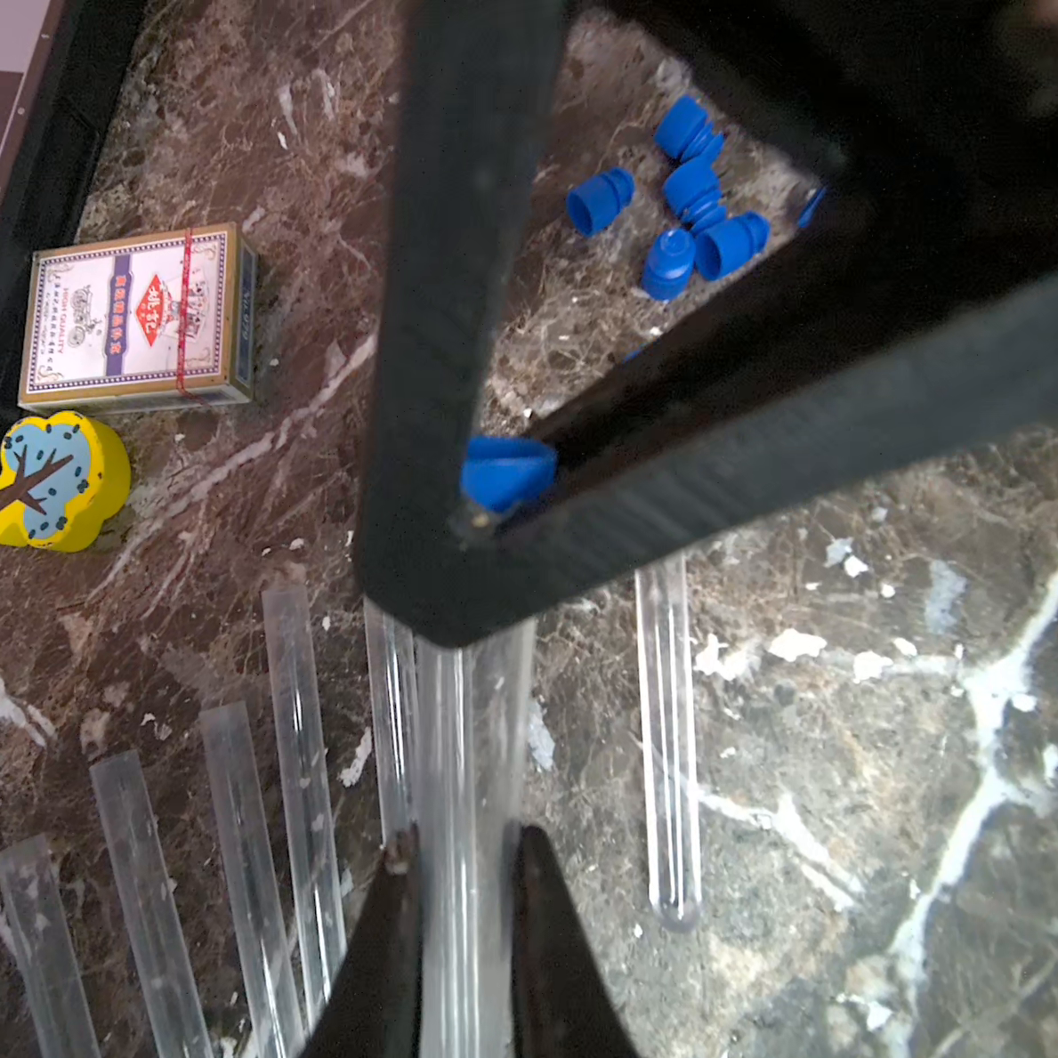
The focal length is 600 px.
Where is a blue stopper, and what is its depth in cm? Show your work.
Position in the image: (601, 194)
Endpoints: (571, 219), (633, 182)
Span in pixels = √((633 − 571)² + (219 − 182)²) = 72 px
Actual span ≈ 2.3 cm
Distance = focal length × actual span ÷ span in pixels = 600 × 2.3 ÷ 72 = 19.2 cm
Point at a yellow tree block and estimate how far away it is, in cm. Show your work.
Position in the image: (61, 487)
Endpoints: (46, 548), (61, 413)
Span in pixels = √((61 − 46)² + (548 − 413)²) = 136 px
Actual span ≈ 4.8 cm
Distance = focal length × actual span ÷ span in pixels = 600 × 4.8 ÷ 136 = 21.2 cm
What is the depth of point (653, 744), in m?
0.184
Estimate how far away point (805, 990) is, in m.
0.168
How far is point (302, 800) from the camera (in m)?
0.202
